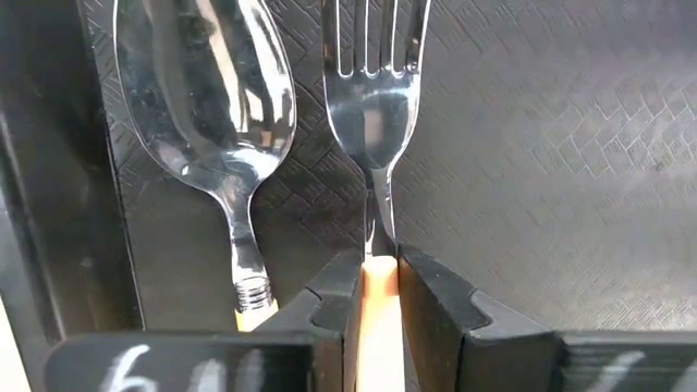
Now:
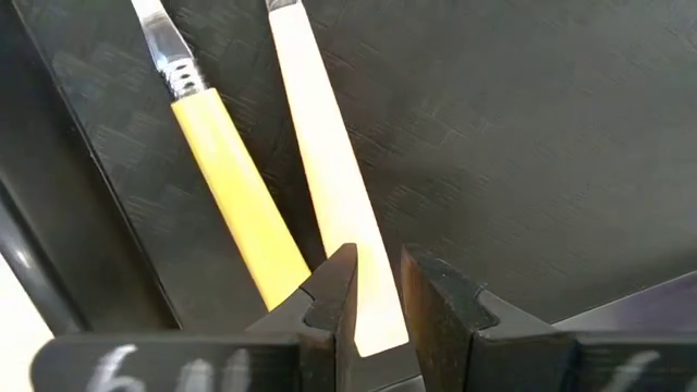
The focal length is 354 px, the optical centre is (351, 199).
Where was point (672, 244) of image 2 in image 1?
out of view
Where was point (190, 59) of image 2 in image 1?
[260, 272]
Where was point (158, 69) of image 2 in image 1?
[230, 275]
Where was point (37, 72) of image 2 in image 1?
[119, 260]
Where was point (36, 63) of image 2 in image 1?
[120, 252]
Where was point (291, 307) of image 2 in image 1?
on the gripper
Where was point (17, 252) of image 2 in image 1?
out of view
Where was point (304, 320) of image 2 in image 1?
on the gripper
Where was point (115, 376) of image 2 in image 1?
on the gripper
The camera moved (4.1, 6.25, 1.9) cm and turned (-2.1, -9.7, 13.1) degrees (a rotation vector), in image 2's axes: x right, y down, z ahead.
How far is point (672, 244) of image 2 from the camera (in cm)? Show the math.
Same point in image 1: out of view, so can't triangulate
Estimated depth ≈ 14.8 cm
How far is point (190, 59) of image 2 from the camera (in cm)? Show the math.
Same point in image 1: (260, 272)
Lens distortion: small
Corrected for the turn = (260, 272) rotated by (2.1, 9.7, -13.1) degrees = (338, 268)
Parallax in y = 268 - 59 = 209 px
Pixels from centre = 268 - 199 = 69 px
Depth = (focal length * move down - pixels from centre * move ahead) / parallax = (354 * 6.25 - 69 * 1.9) / 209 = (2212.5 - 131.1) / 209 = 2081.4 / 209 = 10.0 cm
